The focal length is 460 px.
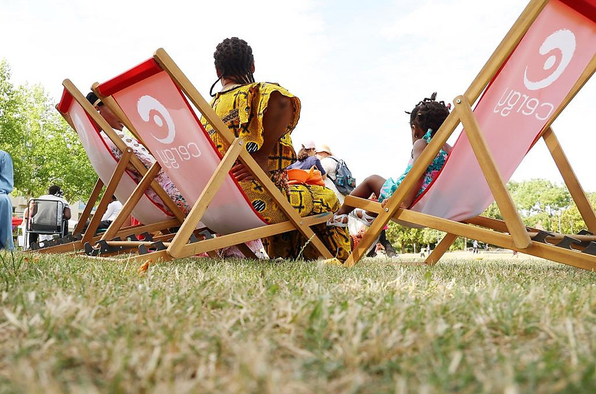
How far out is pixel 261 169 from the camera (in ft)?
10.3

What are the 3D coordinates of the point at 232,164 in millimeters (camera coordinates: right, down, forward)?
(-395, -195, 2785)

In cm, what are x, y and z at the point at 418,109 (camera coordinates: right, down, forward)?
(109, -79, 420)

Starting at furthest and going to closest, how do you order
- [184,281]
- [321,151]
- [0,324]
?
[321,151], [184,281], [0,324]

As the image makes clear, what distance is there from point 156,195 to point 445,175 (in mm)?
2530

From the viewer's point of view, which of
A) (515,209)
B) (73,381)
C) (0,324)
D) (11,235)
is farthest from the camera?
(11,235)

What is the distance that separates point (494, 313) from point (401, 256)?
35.2 feet

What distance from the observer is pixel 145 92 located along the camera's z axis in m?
2.89

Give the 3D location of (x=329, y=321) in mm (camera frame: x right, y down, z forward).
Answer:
(73, 288, 1074)

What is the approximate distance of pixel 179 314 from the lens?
121 cm

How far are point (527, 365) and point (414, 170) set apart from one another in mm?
2057

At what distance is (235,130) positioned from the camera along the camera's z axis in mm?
3258

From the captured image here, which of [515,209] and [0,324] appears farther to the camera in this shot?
[515,209]

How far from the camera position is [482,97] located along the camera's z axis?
253cm

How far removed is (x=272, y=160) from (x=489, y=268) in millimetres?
1691

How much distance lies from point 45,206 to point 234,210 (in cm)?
546

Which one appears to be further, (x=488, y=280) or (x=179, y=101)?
(x=179, y=101)

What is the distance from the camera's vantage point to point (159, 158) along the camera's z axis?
10.3 ft

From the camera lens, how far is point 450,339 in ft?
3.19

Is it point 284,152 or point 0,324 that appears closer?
point 0,324

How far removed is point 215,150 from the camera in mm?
2836

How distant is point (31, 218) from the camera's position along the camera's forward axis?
7152mm

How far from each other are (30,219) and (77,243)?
3.85m
